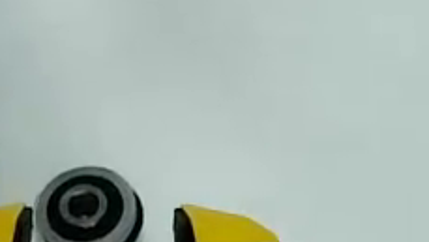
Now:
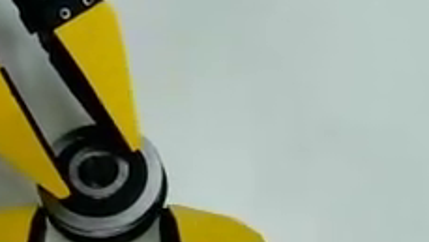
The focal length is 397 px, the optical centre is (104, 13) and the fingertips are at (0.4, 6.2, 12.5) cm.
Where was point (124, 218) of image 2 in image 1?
[109, 240]
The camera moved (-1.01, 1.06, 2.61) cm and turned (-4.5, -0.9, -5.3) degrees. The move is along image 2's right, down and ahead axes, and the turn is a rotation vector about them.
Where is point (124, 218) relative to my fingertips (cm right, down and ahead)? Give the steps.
Same point in image 1: (109, 240)
Lens distortion: too large to triangulate
Depth by eye: about 10.9 cm
Right of the camera: about 0.6 cm
Down from the camera: about 6.2 cm
Offset = (right, down, depth) - fingertips = (0.6, 6.2, 10.9) - (0.4, 6.2, 12.5) = (0.2, 0.0, -1.6) cm
Would closing now pinch that exact spot? yes
